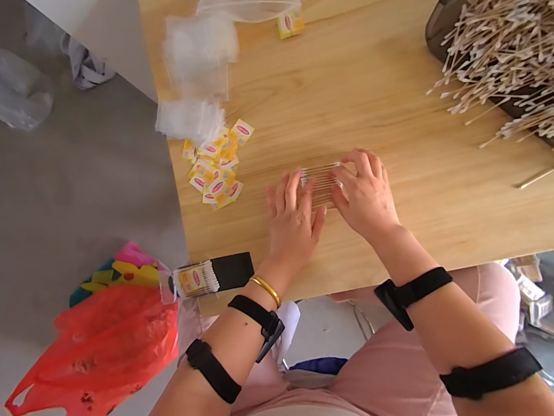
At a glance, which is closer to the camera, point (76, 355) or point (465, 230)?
point (465, 230)

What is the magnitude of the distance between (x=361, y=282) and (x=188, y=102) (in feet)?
1.559

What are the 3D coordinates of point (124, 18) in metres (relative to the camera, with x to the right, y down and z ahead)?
(-0.487, -0.606, 0.804)

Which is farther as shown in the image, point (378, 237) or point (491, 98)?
point (491, 98)

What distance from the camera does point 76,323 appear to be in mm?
755

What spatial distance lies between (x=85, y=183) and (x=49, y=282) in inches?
23.01

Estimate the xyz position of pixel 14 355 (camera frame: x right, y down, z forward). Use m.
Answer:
(-1.382, 0.774, 1.323)

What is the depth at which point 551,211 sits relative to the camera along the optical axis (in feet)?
1.350

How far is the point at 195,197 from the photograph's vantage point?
0.502 metres

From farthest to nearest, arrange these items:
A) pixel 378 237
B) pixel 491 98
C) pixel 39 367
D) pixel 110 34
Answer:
pixel 110 34 → pixel 39 367 → pixel 491 98 → pixel 378 237

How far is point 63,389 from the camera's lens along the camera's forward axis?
0.772 meters

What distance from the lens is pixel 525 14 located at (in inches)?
14.67

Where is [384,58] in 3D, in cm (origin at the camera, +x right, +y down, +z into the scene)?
(19.6, -27.3, 45.9)

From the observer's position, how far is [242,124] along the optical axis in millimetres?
491

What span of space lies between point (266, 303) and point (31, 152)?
1.466 metres

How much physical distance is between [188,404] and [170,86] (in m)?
0.522

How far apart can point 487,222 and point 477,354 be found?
0.835ft

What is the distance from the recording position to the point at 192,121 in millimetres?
498

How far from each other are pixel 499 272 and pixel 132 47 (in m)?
1.192

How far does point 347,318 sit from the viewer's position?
92.0 cm

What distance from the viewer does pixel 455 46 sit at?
0.420 m

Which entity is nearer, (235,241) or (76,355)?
(235,241)

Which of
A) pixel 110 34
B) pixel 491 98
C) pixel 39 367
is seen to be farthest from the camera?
pixel 110 34
